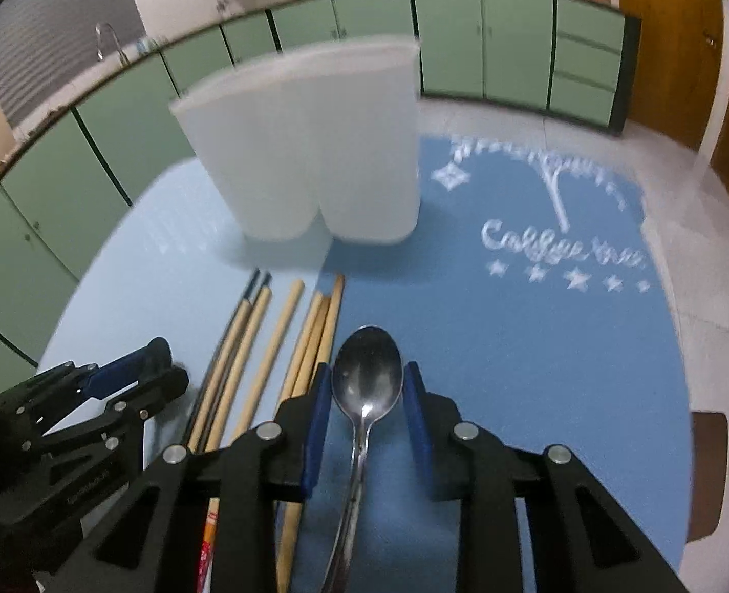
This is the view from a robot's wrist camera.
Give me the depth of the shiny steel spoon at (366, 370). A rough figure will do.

The shiny steel spoon at (366, 370) is at a depth of 13 cm.

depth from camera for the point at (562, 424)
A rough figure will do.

The z-distance from the camera to the point at (562, 424) is 13 cm.

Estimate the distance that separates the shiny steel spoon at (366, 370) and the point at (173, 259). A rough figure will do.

As the crow flies, the shiny steel spoon at (366, 370) to the point at (173, 259) is 23 cm.

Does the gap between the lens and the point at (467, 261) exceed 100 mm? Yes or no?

Yes.

